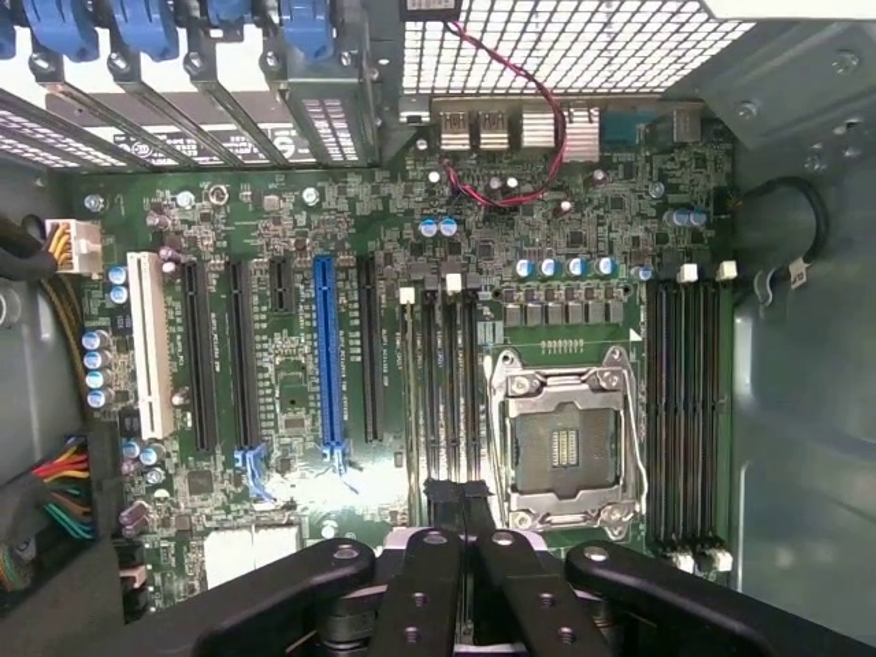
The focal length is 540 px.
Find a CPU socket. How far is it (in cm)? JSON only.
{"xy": [564, 423], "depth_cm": 27.1}
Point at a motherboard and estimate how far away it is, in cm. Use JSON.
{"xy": [323, 342], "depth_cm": 25.2}
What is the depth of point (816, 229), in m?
0.217
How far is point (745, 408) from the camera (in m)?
0.275
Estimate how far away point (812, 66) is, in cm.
16.7
